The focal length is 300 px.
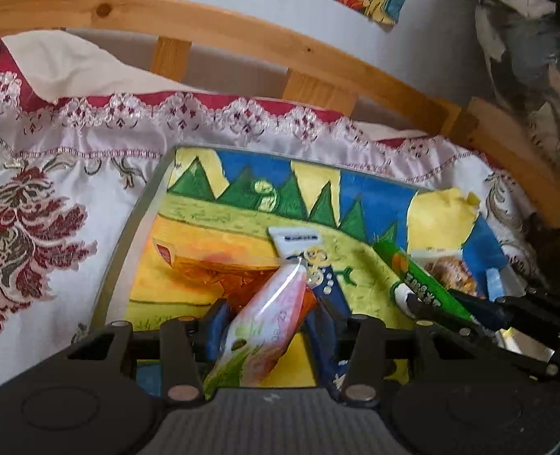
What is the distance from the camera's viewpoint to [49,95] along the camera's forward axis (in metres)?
0.232

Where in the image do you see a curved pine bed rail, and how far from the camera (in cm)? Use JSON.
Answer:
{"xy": [229, 31], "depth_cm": 32.7}

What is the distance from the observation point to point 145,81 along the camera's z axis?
28.9 centimetres

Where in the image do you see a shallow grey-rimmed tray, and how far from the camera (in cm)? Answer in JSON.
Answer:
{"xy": [136, 210], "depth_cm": 20.3}

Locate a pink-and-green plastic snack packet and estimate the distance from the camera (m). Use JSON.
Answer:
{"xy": [266, 316], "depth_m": 0.122}

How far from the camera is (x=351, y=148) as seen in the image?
351mm

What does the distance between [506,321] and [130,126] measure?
366mm

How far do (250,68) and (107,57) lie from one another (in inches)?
7.54

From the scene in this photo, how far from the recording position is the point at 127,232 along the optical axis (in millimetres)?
189

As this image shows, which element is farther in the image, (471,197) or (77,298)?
(471,197)

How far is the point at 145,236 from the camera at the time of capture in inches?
8.45

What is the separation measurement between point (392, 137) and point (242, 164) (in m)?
0.255

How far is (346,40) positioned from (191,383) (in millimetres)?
522

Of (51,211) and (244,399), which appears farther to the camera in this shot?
(51,211)

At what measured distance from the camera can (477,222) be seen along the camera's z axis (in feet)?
0.992

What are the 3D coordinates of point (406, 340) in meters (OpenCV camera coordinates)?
(0.041, 0.036, 0.086)

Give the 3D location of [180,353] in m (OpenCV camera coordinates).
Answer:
(-0.027, 0.034, 0.074)

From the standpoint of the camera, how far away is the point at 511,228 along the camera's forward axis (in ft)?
0.968

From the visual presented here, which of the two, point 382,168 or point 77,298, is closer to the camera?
point 77,298

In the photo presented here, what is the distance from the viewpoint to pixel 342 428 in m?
0.049
